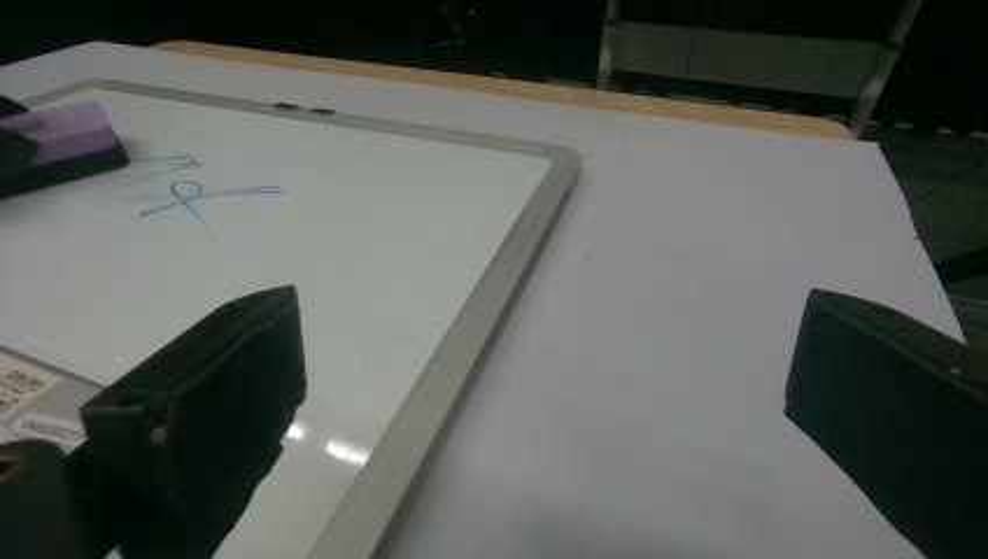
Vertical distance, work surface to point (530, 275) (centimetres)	0.0
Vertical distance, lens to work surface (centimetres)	15.7
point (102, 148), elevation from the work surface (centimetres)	2.3
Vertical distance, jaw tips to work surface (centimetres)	8.0
